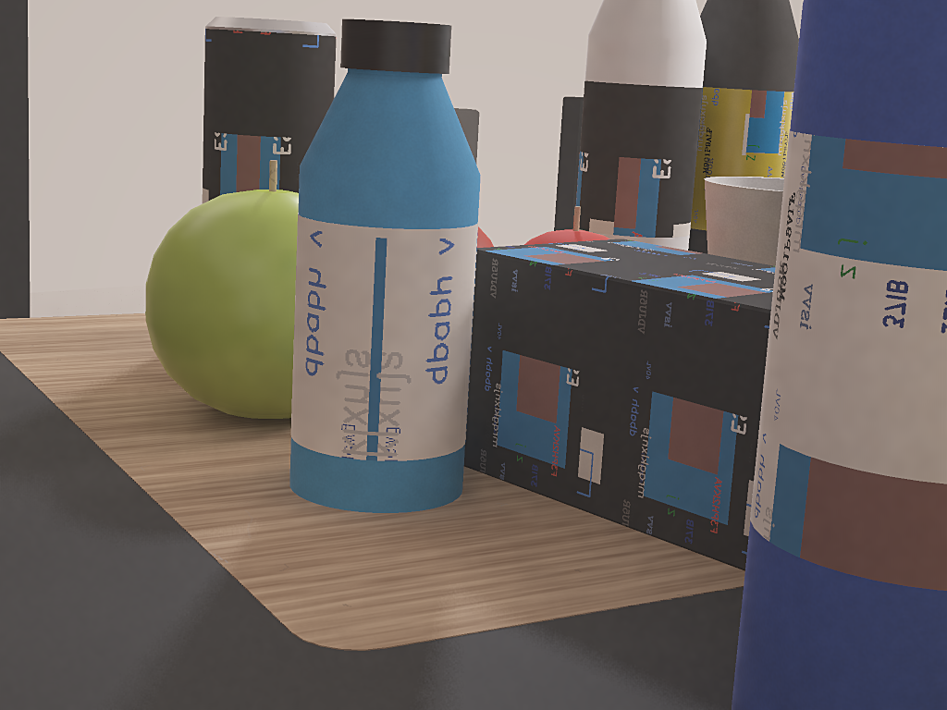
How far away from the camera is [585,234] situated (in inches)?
23.41

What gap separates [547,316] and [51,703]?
0.187m

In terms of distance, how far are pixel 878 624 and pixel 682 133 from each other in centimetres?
49.1

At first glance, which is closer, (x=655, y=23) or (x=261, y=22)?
(x=261, y=22)

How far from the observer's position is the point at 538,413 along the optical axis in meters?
0.415

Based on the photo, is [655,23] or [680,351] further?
[655,23]

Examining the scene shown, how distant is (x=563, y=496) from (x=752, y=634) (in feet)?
0.463

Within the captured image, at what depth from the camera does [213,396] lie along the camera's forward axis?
0.463 meters

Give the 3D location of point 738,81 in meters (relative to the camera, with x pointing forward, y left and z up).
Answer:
(0.744, -0.138, 0.142)

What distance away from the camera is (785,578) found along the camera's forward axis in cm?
26.1

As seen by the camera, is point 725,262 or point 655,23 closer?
point 725,262

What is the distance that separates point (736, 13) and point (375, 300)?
429 millimetres

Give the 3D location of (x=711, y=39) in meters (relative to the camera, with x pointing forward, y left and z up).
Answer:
(0.748, -0.125, 0.165)

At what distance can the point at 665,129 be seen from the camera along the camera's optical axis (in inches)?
27.88

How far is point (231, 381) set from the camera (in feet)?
1.491

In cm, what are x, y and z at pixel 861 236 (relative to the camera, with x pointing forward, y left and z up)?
(24.2, -6.6, 2.0)

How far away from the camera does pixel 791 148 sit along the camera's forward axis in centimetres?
26.0

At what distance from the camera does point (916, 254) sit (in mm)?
236

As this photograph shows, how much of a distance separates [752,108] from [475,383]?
14.56 inches

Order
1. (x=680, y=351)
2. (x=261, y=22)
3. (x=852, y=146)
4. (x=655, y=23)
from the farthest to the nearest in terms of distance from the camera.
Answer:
(x=655, y=23)
(x=261, y=22)
(x=680, y=351)
(x=852, y=146)

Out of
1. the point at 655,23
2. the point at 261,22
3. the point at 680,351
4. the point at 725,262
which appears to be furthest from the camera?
the point at 655,23

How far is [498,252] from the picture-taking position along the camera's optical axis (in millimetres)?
424

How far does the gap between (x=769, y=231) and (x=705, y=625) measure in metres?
0.264
